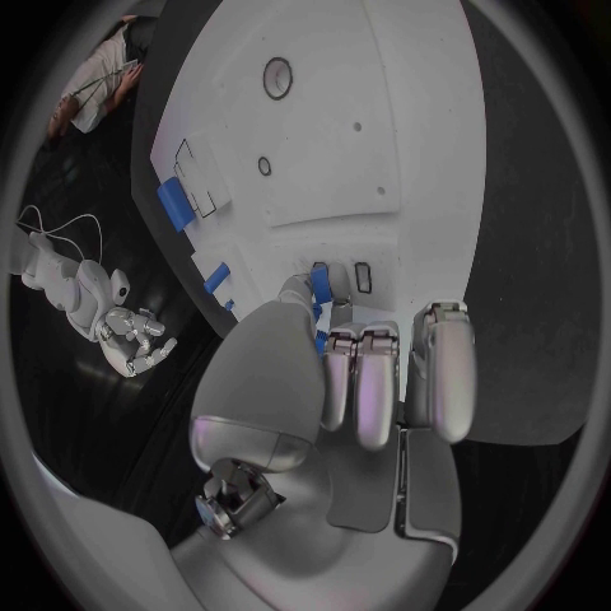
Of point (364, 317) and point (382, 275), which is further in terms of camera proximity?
point (364, 317)

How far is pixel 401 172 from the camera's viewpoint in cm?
7.8

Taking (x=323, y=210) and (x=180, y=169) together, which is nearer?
(x=323, y=210)

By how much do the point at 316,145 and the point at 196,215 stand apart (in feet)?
0.69

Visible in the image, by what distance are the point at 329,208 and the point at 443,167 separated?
0.07m

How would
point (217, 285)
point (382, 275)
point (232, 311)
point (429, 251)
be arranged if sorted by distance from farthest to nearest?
point (232, 311) > point (217, 285) > point (382, 275) > point (429, 251)

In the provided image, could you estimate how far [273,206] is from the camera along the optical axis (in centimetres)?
13.0

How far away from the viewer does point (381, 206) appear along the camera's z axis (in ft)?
0.29

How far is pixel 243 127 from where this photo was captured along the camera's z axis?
3.82 inches

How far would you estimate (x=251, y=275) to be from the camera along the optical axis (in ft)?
0.75

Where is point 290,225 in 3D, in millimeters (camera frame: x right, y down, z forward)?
(-14, -55, 144)

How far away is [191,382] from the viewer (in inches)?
44.28

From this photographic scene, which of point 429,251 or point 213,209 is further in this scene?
point 213,209

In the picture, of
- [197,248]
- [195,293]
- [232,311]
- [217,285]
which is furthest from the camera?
[195,293]

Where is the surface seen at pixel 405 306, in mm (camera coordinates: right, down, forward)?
(81, 0, 131)

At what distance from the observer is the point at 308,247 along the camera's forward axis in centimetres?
13.7

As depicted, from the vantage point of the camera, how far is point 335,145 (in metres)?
0.08

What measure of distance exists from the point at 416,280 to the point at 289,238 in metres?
0.11

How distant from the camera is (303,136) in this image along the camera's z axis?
0.280ft

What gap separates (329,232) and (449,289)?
97 millimetres

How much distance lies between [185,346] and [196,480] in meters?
0.78

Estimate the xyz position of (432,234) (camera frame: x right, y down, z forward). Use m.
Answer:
(0.077, -0.035, 0.088)

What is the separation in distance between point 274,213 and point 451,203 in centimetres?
12.6
